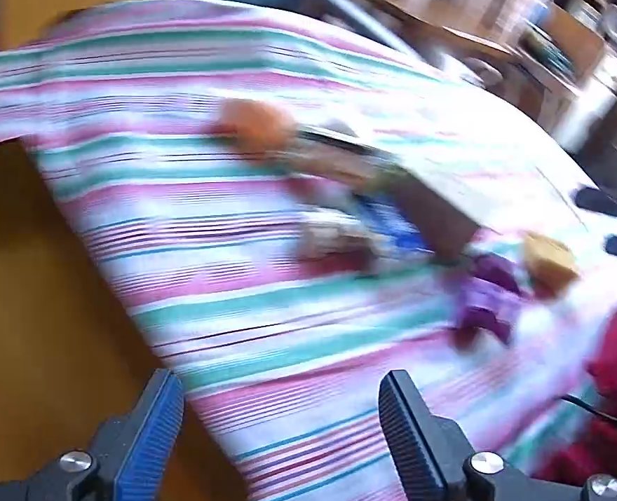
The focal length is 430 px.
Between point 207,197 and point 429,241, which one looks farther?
point 429,241

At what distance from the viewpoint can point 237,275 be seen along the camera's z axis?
300 mm

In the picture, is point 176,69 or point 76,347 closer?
point 76,347

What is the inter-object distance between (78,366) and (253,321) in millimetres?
116

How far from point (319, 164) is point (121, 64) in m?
0.26

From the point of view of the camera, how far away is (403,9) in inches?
39.58

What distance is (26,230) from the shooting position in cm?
26.2

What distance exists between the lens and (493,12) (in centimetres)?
148.4

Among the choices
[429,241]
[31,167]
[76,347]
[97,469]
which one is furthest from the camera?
[429,241]

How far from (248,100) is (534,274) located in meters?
0.35

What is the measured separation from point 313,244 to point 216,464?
0.577 feet

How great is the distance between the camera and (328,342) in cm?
28.8

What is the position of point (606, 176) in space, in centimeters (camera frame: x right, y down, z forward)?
(193.0, -48.5, 227.5)

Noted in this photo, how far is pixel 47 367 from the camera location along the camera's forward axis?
21.1 centimetres

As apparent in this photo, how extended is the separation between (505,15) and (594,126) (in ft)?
4.26

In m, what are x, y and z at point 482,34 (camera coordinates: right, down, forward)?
(0.583, -0.713, 1.218)

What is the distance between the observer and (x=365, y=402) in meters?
0.27

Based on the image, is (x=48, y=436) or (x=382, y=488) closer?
(x=48, y=436)

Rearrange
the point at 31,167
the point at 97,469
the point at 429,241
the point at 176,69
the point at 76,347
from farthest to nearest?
the point at 176,69, the point at 429,241, the point at 31,167, the point at 76,347, the point at 97,469

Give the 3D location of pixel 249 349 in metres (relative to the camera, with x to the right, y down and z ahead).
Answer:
(-0.037, 0.062, 0.262)

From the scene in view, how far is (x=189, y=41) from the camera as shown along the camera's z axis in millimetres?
462

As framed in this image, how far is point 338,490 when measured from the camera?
0.22m

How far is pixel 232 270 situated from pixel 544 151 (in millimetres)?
679
